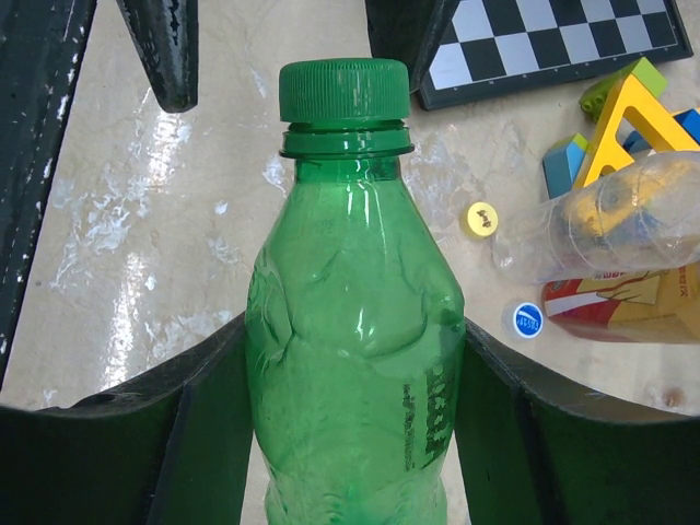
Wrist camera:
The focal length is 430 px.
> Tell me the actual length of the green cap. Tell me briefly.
Best guess, 0.028 metres.
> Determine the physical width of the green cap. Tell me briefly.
0.012 metres
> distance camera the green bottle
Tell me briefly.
I'd estimate 0.094 metres.
